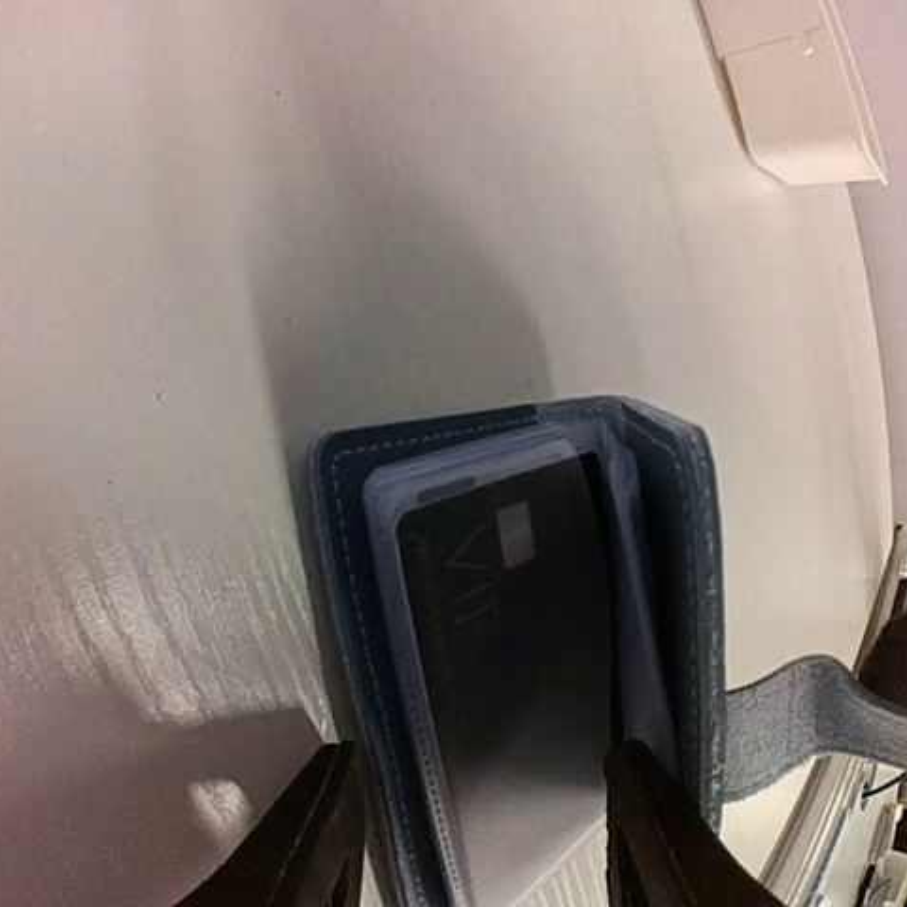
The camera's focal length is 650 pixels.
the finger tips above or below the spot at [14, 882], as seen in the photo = above
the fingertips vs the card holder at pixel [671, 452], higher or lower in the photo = lower
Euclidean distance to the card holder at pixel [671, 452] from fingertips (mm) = 58
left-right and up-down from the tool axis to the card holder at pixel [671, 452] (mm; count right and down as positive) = 26, -49
